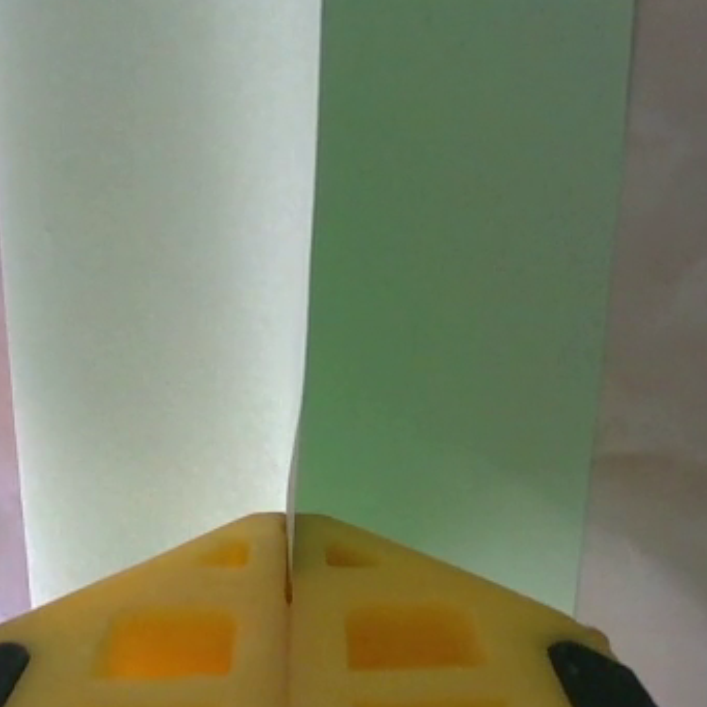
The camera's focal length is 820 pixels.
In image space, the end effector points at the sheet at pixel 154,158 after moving up.
